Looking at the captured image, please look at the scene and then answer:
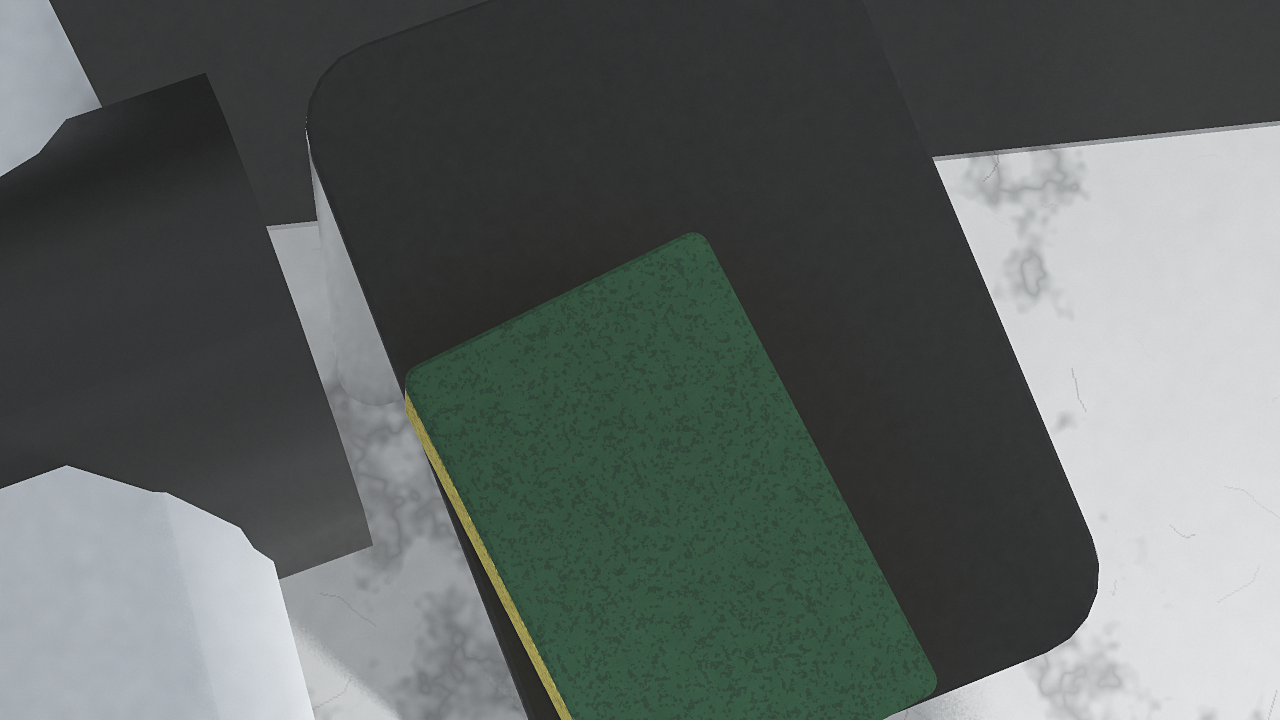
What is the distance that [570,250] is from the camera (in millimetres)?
568

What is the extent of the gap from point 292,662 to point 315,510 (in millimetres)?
24

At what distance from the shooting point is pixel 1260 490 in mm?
857

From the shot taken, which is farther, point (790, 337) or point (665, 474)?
point (790, 337)

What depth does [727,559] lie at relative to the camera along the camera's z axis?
0.526 m

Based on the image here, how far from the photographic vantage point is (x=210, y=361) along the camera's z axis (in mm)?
420

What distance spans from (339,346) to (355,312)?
0.069 meters

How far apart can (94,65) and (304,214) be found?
0.154 metres

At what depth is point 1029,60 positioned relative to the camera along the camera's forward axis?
5.558 feet

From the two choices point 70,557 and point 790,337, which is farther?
point 790,337

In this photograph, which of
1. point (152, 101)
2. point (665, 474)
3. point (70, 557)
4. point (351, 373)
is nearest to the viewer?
point (70, 557)

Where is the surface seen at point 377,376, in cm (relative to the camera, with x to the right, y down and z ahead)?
(-7.5, 0.5, 78.9)

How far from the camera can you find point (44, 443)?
1.369 feet

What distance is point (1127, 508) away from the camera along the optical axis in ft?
2.798

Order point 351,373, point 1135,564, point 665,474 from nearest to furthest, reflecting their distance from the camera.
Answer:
1. point 665,474
2. point 351,373
3. point 1135,564

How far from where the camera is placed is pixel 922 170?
578 millimetres

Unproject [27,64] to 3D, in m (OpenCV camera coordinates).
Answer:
(-0.099, -0.048, 0.446)

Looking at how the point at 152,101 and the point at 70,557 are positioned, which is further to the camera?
the point at 152,101

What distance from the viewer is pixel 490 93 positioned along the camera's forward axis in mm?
573

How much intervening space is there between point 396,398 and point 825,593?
330mm

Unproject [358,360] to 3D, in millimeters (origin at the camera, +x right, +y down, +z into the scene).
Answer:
(-78, 0, 768)

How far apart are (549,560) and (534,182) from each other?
0.290 feet

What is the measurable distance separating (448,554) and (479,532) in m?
0.310
